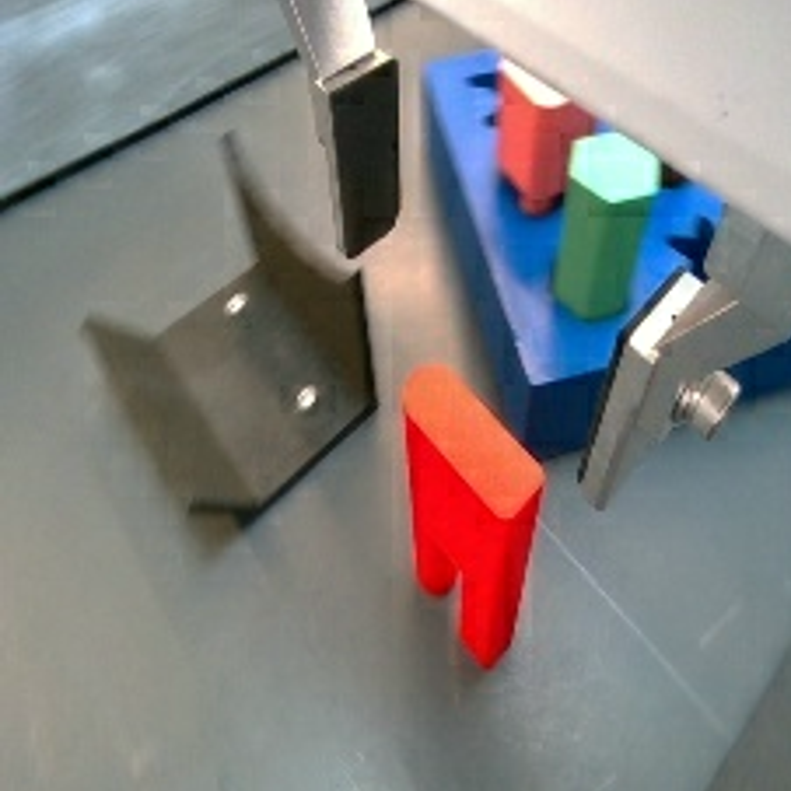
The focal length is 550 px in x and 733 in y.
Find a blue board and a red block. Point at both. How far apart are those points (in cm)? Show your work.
Blue board: at (547, 362), depth ~ 25.7 cm
Red block: at (474, 488), depth ~ 16.7 cm
Gap in the image plane ~ 5.6 cm
Depth gap = 25.7 - 16.7 = 9.0 cm
Total distance = sqrt(gap in the image plane**2 + depth gap**2) = sqrt(5.6**2 + 9.0**2) = 10.6 cm
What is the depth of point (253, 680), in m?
0.243
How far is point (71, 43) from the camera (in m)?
0.407
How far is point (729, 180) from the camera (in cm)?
6.6
